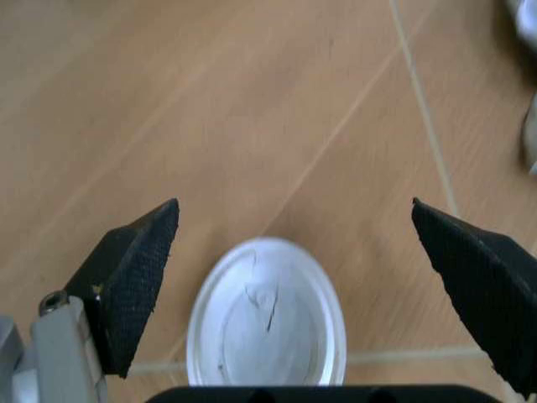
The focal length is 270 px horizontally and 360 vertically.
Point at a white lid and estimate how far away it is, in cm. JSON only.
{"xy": [267, 327], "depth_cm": 18.6}
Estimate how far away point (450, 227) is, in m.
0.095
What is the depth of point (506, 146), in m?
0.220
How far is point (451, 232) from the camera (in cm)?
9.5
